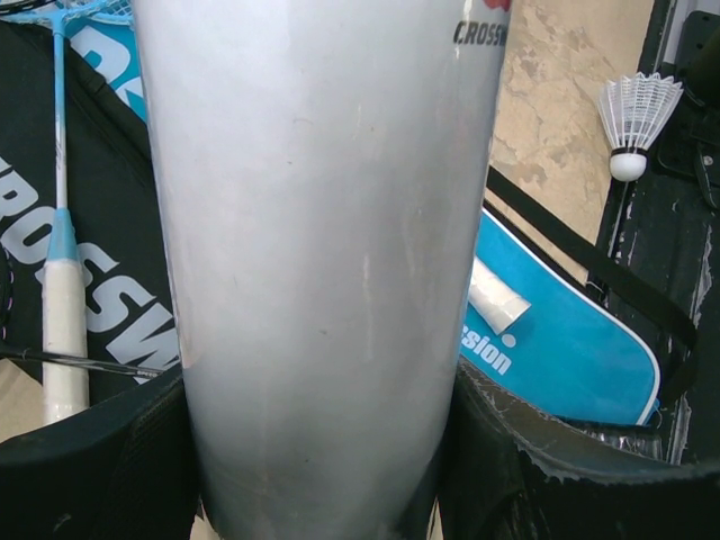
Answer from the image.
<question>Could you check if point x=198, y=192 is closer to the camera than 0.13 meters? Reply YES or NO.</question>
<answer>YES</answer>
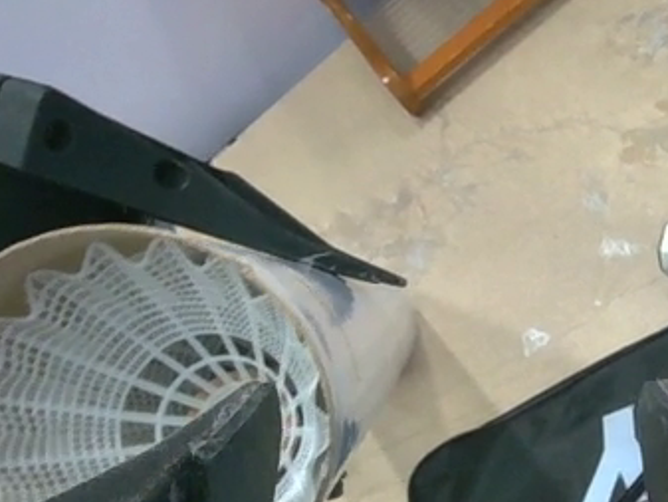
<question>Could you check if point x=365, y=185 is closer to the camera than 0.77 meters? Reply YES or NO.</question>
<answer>YES</answer>
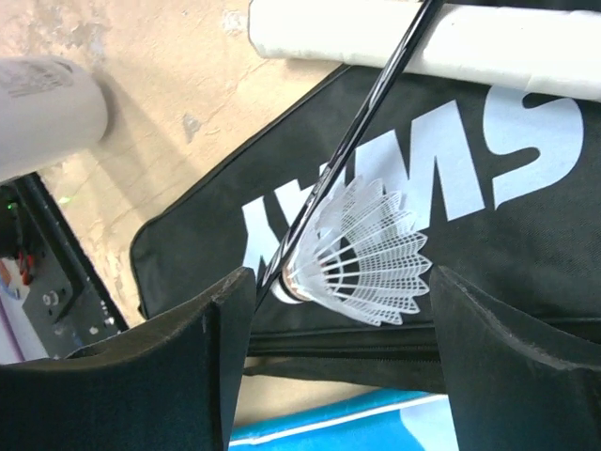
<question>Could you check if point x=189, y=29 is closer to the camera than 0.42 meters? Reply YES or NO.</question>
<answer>YES</answer>
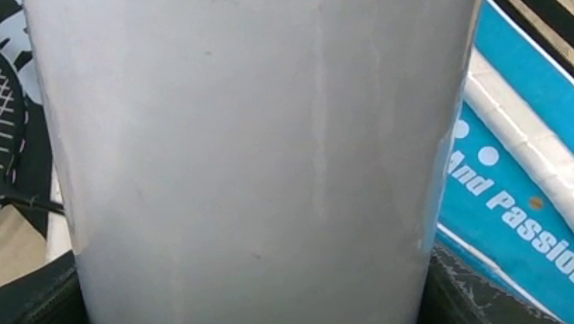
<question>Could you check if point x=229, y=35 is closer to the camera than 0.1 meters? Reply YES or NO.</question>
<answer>YES</answer>
